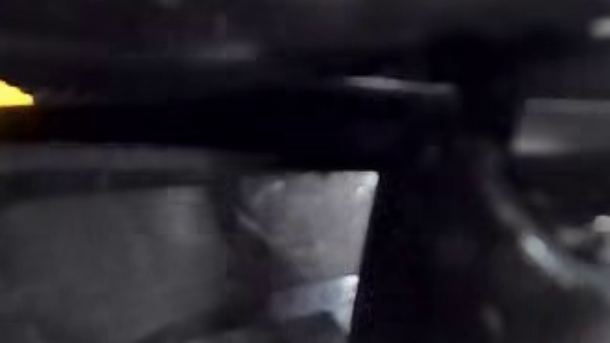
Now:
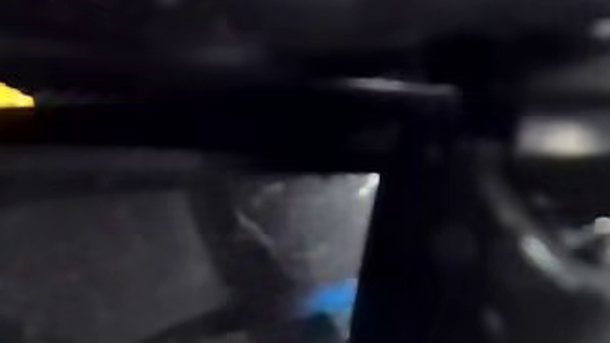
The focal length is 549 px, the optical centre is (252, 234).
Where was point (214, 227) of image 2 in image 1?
moved
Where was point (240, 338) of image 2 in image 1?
moved
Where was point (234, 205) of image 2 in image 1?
moved
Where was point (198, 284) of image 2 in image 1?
moved
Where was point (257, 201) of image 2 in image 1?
moved
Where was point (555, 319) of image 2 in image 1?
on the gripper
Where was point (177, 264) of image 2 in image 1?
moved
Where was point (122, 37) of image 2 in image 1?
on the gripper
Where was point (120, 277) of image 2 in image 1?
moved
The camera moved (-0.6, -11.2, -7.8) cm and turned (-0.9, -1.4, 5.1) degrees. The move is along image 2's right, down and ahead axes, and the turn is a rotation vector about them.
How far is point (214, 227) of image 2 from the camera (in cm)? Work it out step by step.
Same point in image 1: it moved, so can't triangulate
Depth by eye ~ 8.4 cm
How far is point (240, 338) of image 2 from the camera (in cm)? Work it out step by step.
Same point in image 1: it moved, so can't triangulate
Depth by eye ~ 9.2 cm
